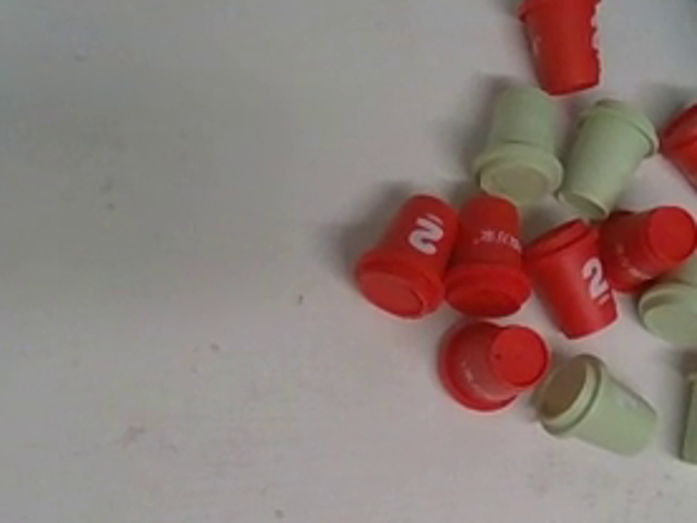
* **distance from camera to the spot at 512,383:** 0.370 m
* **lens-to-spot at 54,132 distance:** 0.389 m
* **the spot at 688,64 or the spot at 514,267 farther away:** the spot at 688,64
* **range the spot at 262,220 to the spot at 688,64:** 0.226 m
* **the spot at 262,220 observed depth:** 0.402 m
